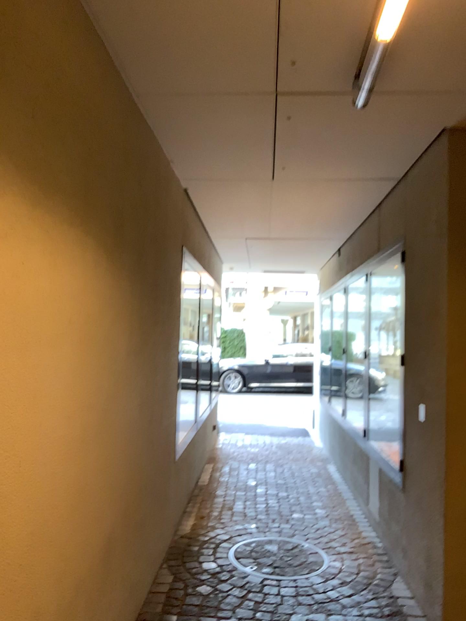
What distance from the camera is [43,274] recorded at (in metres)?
1.51

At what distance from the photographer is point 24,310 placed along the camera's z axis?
1.39 m

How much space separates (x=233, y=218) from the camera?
197 inches

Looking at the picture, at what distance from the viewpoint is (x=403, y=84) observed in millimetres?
2227

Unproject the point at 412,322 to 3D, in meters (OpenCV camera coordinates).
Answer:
(1.04, 0.08, 3.04)

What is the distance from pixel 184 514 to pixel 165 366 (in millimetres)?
1483

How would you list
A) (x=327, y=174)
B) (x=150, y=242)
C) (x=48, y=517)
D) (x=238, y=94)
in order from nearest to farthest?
(x=48, y=517) < (x=238, y=94) < (x=150, y=242) < (x=327, y=174)

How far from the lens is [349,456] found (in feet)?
15.9

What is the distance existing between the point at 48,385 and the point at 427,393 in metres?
2.02

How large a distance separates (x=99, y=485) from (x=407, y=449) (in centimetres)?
195

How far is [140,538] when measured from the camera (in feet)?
9.10

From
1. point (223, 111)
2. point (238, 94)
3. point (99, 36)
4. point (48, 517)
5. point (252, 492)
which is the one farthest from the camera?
point (252, 492)

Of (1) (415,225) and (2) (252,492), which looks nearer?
(1) (415,225)

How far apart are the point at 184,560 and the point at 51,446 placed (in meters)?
2.20

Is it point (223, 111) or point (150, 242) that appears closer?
point (223, 111)

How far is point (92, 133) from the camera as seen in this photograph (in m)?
1.90

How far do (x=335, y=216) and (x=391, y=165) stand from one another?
57.1 inches

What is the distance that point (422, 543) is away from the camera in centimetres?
288

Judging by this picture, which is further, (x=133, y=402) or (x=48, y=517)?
(x=133, y=402)

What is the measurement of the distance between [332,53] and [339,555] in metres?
3.09

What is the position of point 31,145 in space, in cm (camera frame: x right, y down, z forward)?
(-55, -44, 142)

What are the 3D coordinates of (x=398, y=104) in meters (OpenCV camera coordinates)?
(0.76, -0.95, 2.42)

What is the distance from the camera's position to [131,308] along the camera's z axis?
99.7 inches
